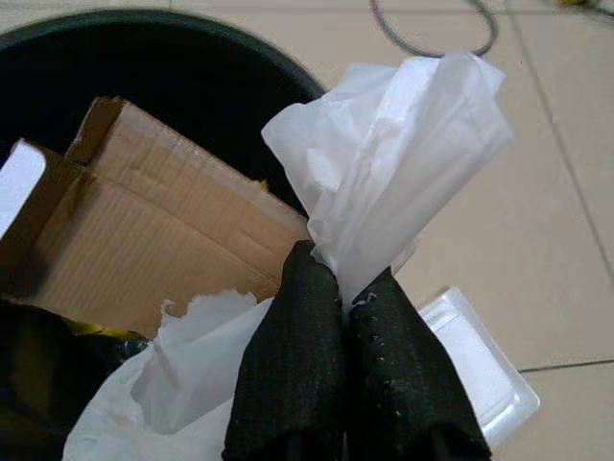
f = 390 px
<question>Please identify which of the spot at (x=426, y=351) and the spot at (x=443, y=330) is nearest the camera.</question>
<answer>Pretty sure it's the spot at (x=426, y=351).</answer>
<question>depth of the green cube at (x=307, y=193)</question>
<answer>I don't see a green cube.</answer>
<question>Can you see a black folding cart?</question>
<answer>no</answer>
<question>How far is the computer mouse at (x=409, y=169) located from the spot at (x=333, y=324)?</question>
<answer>I can't tell, because I don't see any computer mouse.</answer>
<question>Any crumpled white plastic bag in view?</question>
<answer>yes</answer>
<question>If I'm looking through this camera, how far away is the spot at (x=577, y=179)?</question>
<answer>Somewhere near 56.4 centimeters.</answer>
